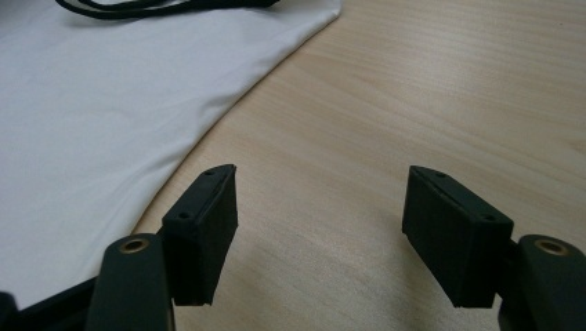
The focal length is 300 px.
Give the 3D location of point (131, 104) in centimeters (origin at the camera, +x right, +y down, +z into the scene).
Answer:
(-9.0, -3.5, 16.8)

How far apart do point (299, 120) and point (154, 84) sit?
0.093 metres

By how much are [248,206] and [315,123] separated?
53 mm

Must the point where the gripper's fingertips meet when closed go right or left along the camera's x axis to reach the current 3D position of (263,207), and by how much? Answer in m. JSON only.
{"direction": "left", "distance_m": 0.021}

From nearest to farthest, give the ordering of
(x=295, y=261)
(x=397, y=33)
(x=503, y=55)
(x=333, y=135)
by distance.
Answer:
1. (x=295, y=261)
2. (x=333, y=135)
3. (x=503, y=55)
4. (x=397, y=33)

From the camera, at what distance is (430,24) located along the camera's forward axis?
7.32 inches

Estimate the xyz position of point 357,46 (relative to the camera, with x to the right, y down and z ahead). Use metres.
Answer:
(0.039, -0.072, 0.180)

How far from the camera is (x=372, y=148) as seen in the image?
0.136 metres

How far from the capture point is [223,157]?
142 mm

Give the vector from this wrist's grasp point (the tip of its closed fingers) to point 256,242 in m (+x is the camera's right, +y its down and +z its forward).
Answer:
(-0.023, 0.023, 0.004)

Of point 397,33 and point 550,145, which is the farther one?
point 397,33

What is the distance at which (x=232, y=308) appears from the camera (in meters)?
0.103

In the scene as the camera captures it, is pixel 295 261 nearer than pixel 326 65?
Yes

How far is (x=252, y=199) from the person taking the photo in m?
0.127

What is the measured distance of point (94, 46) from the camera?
20.8 centimetres

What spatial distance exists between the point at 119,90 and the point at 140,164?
6.5cm

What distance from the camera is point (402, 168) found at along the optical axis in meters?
0.128

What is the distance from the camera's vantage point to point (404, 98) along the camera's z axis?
0.152 metres

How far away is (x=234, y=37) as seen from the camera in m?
0.196

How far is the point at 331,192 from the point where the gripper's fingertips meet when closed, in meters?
0.016

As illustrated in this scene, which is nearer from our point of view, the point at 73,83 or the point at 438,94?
the point at 438,94

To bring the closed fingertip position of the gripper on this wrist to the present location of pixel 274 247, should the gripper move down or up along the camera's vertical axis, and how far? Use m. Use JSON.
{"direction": "down", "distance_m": 0.025}

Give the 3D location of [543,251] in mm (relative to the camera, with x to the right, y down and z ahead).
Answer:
(52, 18, 62)

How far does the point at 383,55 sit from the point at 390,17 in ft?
0.137

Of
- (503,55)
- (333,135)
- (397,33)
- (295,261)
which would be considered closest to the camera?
(295,261)

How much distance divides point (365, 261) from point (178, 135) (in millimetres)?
105

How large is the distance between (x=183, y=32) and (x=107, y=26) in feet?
0.213
